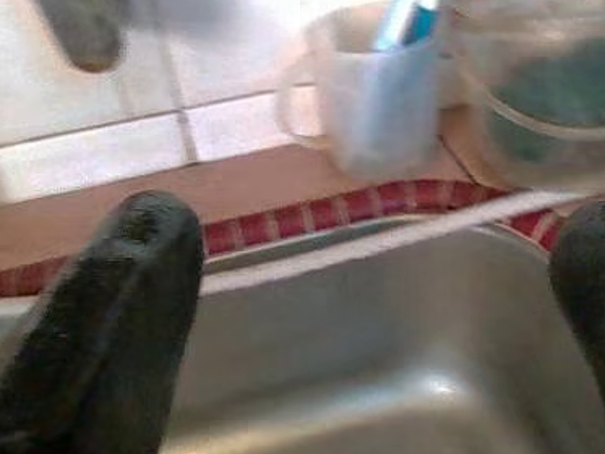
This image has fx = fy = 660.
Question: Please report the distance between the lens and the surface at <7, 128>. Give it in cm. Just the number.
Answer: 35.8

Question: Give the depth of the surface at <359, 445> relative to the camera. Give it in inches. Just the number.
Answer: 15.5

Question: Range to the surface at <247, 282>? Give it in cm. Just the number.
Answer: 32.0

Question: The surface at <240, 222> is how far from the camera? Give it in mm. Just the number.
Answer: 342

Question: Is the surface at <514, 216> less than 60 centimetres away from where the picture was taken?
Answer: yes

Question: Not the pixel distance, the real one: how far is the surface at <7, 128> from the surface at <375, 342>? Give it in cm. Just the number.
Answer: 23.5

